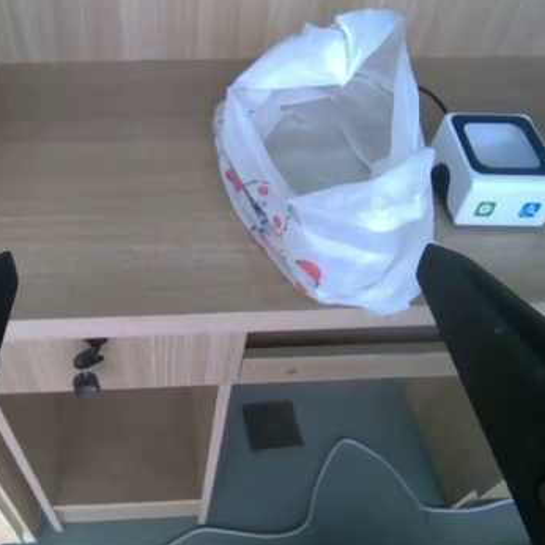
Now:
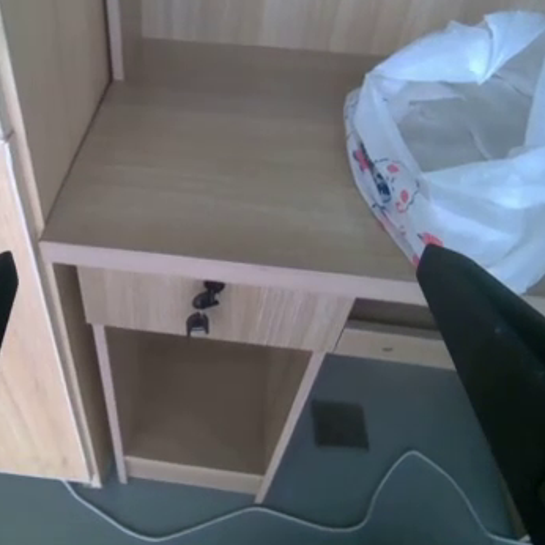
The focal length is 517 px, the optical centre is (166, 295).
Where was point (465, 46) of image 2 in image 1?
[322, 49]
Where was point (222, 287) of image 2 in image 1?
[105, 341]
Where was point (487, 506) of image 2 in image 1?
[419, 481]
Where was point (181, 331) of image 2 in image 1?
[71, 391]
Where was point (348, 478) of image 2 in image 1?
[287, 479]
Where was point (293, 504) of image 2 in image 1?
[237, 518]
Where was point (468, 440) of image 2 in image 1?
[394, 418]
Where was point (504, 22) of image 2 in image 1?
[355, 23]
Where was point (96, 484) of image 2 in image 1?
[30, 539]
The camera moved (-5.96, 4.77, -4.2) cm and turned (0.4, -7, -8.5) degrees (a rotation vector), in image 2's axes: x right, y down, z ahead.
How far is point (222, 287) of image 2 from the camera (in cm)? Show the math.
In image 1: (105, 341)
Lens distortion: small
Without the rotation = (105, 341) rotated by (-0.4, 7, 8.5) degrees = (162, 339)
Disparity in x = 162 - 222 = -60 px
Pixels from centre = 162 - 166 = -4 px
Depth = (focal length * move right - pixels from centre * move ahead) / disparity = (517 * (-5.96) - (-4) * (-4.2)) / (-60) = (-3081.32 - 16.8) / (-60) = -3098.12 / (-60) = 51.6 cm
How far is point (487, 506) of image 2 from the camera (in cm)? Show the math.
In image 1: (419, 481)
Lens distortion: small
Without the rotation = (419, 481) rotated by (-0.4, 7, 8.5) degrees = (469, 541)
Disparity in y = 541 - 506 = 35 px
Pixels from centre = 541 - 295 = 246 px
Depth = (focal length * move down - pixels from centre * move ahead) / disparity = (517 * 4.77 - 246 * (-4.2)) / 35 = (2466.09 - (-1033.2)) / 35 = 3499.29 / 35 = 100.0 cm
